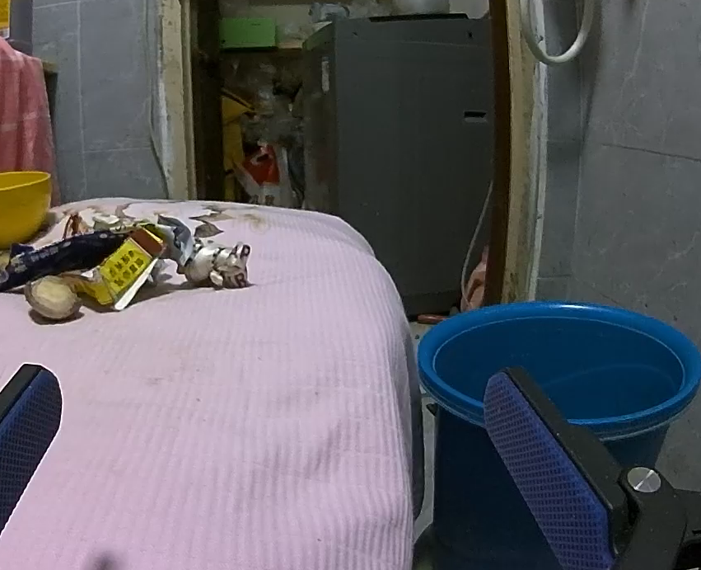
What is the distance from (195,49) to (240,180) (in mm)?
875

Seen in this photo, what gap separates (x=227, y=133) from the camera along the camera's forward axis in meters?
1.702

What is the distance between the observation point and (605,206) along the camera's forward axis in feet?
3.006

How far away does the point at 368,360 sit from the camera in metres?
0.261

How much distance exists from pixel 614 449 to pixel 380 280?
21.3 centimetres

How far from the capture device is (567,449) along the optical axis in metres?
0.085

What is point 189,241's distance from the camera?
321mm

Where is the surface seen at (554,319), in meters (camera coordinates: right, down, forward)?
(0.228, 0.043, 0.532)

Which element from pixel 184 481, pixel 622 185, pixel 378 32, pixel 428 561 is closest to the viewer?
pixel 184 481

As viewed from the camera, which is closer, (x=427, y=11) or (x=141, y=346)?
(x=141, y=346)

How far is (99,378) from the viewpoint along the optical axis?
8.45 inches

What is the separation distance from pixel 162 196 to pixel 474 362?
64.0 centimetres

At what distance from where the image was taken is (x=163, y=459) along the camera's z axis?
0.174 meters

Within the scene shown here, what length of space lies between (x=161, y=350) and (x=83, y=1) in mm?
823

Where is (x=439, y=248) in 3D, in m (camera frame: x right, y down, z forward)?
(0.250, -0.097, 1.403)

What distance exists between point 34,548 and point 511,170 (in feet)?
3.439

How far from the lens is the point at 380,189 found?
1314 mm

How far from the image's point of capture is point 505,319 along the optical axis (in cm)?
53.7

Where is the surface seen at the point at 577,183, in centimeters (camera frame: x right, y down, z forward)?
(49.4, -19.9, 99.5)

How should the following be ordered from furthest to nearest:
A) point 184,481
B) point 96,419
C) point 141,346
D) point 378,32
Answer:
point 378,32
point 141,346
point 96,419
point 184,481

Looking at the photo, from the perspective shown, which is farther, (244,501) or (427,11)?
(427,11)

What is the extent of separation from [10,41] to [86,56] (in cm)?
18.4

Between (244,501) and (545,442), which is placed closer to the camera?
(545,442)
